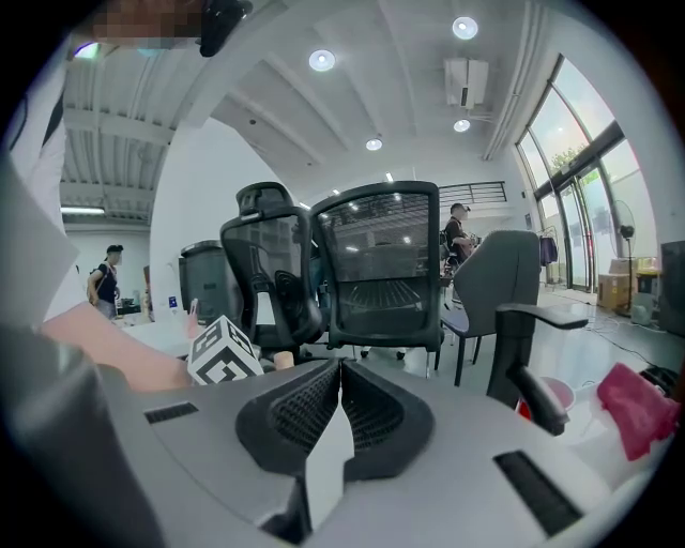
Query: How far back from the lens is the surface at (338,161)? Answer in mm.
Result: 5482
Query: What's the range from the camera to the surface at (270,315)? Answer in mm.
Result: 708
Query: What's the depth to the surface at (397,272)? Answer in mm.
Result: 592
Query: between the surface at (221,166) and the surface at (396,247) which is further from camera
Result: surface at (221,166)
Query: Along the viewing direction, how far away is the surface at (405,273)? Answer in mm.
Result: 586
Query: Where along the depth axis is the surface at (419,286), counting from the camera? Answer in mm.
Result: 587
